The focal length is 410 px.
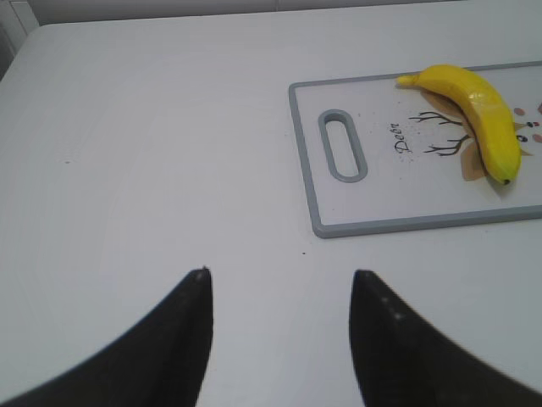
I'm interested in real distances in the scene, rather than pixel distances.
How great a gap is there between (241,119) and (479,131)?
10.36 inches

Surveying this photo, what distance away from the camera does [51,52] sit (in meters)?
0.610

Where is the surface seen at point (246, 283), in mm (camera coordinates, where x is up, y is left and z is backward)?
(-82, 23, -367)

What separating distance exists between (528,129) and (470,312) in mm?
238

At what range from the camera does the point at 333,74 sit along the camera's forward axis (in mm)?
547

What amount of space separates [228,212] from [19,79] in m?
0.382

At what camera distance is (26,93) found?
1.809ft

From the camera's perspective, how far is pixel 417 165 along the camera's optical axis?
436 millimetres

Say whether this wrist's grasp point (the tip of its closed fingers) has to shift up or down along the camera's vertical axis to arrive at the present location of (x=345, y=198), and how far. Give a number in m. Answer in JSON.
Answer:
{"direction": "up", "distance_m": 0.024}

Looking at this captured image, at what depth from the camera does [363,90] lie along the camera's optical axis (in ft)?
1.693

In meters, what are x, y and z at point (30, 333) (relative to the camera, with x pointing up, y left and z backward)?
(-0.119, 0.202, -0.348)

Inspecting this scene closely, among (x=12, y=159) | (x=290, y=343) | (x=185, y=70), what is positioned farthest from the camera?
(x=185, y=70)

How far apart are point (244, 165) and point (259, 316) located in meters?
0.171

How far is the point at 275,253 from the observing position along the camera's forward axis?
385mm

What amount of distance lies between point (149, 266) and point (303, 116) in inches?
9.56

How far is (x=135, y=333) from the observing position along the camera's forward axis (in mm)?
84

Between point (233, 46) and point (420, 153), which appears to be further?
point (233, 46)

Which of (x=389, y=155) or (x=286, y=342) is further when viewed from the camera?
(x=389, y=155)

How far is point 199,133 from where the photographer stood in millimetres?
489

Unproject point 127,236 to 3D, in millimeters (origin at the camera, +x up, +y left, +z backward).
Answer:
(-45, 141, -404)

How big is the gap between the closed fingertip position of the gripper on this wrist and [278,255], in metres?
0.265

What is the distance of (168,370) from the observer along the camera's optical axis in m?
0.079

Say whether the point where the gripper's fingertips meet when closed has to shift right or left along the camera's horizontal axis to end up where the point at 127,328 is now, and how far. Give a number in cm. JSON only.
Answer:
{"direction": "left", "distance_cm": 12.3}

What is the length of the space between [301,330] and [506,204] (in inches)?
9.17

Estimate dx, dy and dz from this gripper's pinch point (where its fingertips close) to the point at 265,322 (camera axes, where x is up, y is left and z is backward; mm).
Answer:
(-77, 9, -225)

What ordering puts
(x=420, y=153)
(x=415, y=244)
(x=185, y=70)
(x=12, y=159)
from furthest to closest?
(x=185, y=70), (x=12, y=159), (x=420, y=153), (x=415, y=244)

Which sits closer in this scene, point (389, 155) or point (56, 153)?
point (389, 155)
